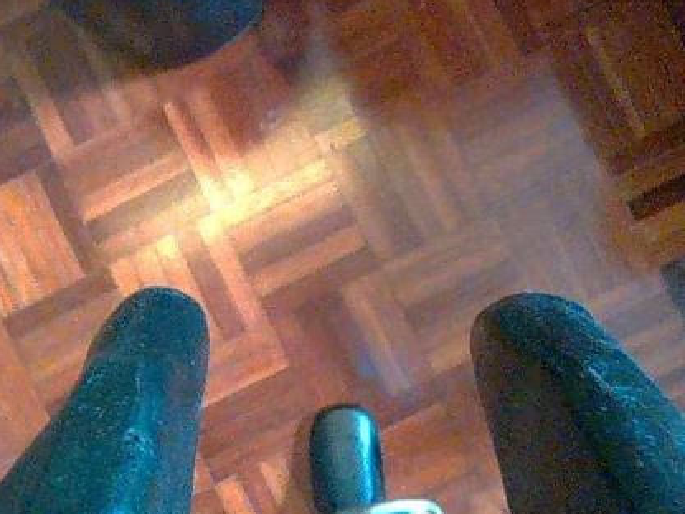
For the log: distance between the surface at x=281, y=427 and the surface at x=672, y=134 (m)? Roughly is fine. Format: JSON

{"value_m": 0.51}

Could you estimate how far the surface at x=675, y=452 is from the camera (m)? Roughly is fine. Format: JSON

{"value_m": 0.06}

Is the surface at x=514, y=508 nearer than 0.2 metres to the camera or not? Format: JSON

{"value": true}

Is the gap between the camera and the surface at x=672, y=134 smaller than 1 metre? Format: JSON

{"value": true}

